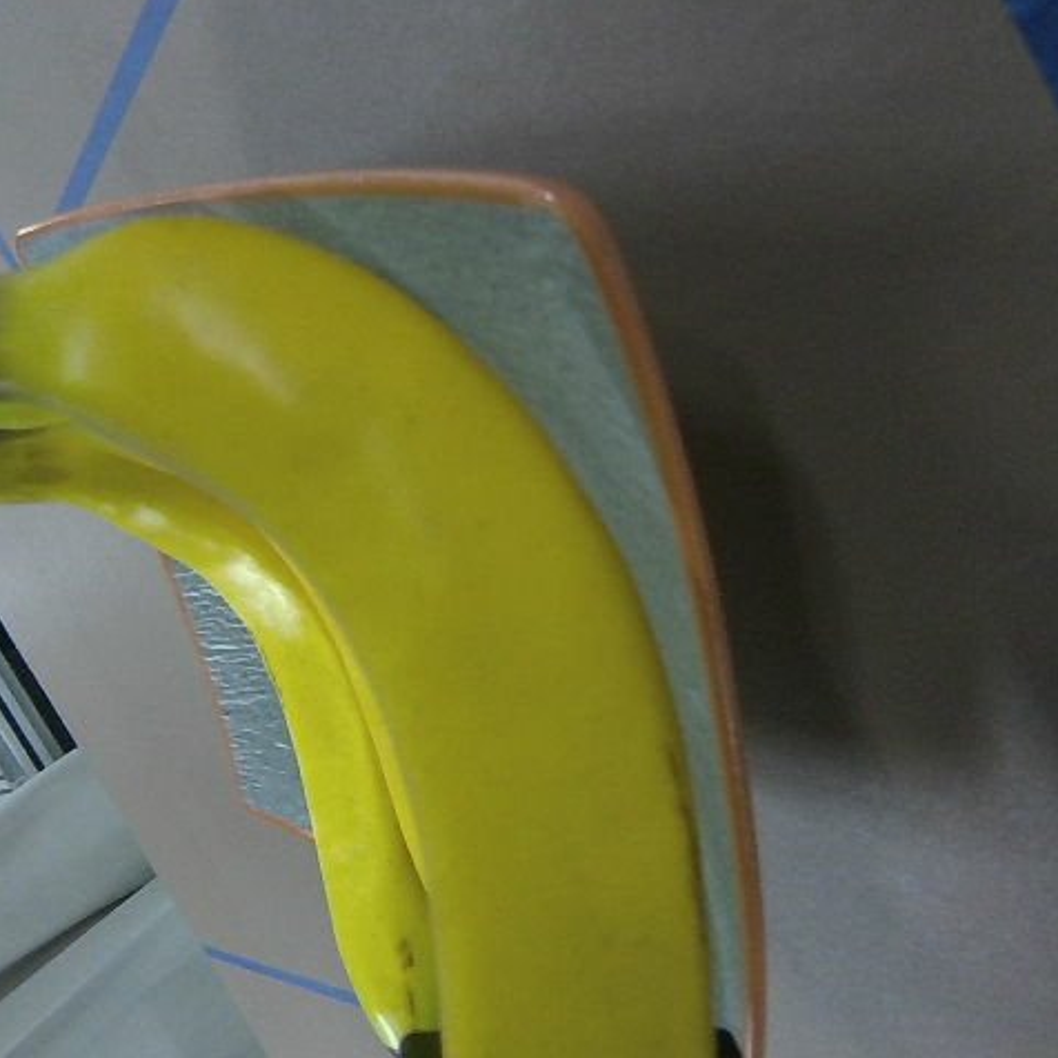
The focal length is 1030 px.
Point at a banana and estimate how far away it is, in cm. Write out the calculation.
Location: (321, 407)
Edge pixels: (62, 257), (710, 985)
Apparent span = sqrt((710 - 62)^2 + (985 - 257)^2) = 975 px
Actual span: about 13.7 cm
Depth = focal length * actual span / apparent span = 1030 * 13.7 / 975 = 14.5 cm
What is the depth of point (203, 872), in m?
0.700
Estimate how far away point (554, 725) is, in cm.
12.2
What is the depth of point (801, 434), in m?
0.210
